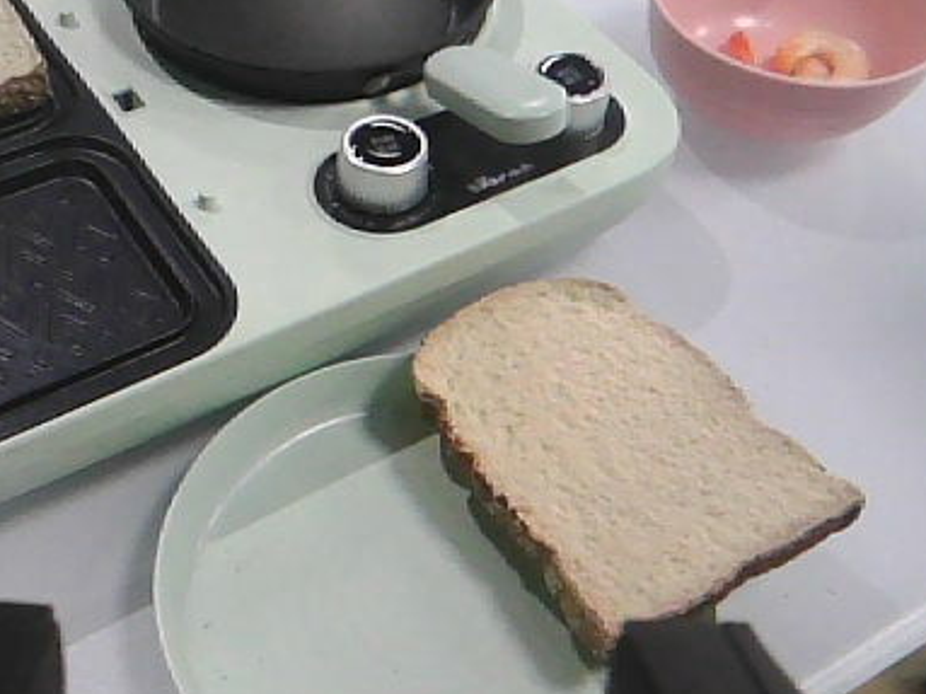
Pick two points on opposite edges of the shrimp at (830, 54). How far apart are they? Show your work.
Real size ≈ 4.3 cm
Opposite edges: (774, 54), (866, 54)
Size in the image = 866 − 774 = 92 px
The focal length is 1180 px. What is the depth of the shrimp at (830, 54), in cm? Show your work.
Depth = focal length × real size / size in the image = 1180 × 4.3 / 92 = 55.2 cm
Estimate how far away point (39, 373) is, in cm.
38.8
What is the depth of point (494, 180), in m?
0.45
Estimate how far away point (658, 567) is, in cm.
37.4
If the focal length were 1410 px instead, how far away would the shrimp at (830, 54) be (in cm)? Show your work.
Depth = focal length × real size / size in the image = 1410 × 4.3 / 92 = 65.9 cm
